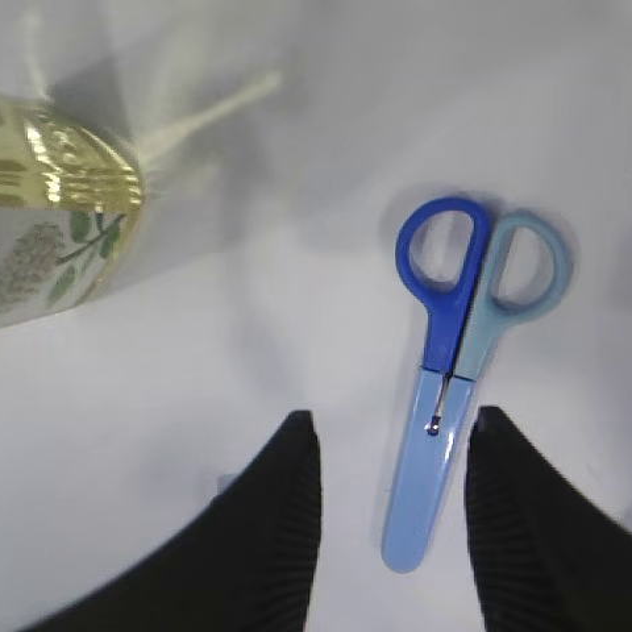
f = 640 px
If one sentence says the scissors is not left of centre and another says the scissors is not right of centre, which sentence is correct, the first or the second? the first
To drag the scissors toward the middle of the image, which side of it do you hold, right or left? left
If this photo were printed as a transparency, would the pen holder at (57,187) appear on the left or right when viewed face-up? left
